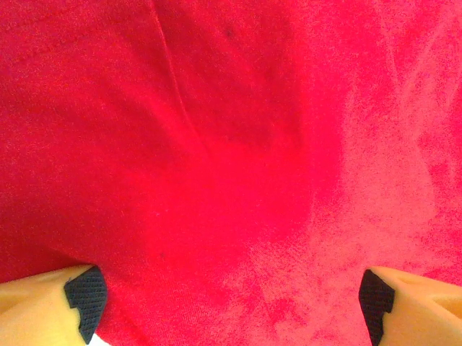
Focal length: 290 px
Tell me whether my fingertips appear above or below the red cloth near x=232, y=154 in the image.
below
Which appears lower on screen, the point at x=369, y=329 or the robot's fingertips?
the point at x=369, y=329
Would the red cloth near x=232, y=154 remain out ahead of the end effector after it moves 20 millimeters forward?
yep
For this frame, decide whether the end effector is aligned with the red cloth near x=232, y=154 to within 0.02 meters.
nope
